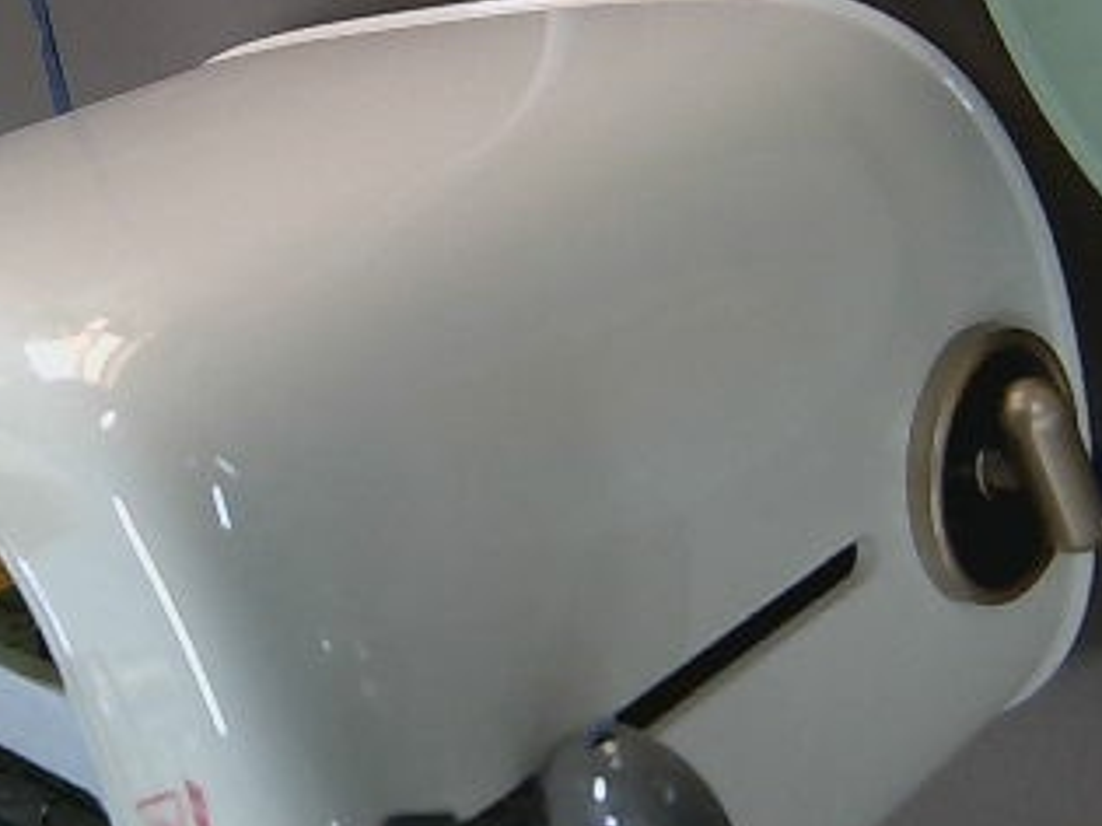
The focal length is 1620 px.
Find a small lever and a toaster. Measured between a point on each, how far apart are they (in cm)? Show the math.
Small lever: pixel (1037, 411), depth ≈ 21.5 cm
Toaster: pixel (446, 393), depth ≈ 17.9 cm
Difference across the image ≈ 8.1 cm
Depth difference = 21.5 - 17.9 = 3.6 cm
Total distance = sqrt(difference across the image^2 + depth difference^2) = sqrt(8.1^2 + 3.6^2) = 8.9 cm
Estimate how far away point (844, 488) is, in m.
0.209
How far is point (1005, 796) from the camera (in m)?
0.303
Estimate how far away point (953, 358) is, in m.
0.221
